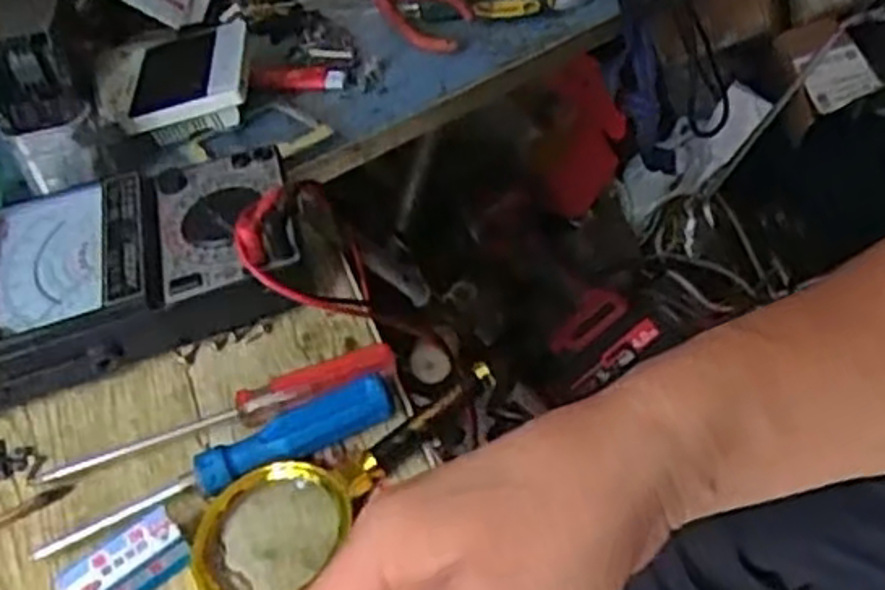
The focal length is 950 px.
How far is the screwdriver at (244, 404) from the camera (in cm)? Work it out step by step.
Edge pixels: (33, 481), (393, 354)
Actual size parallel to the image plane: about 18.2 cm
Size in pixels = sqrt((393 - 33)^2 + (481 - 354)^2) = 382 px
Depth = focal length * actual size / size in pixels = 950 * 18.2 / 382 = 45.3 cm
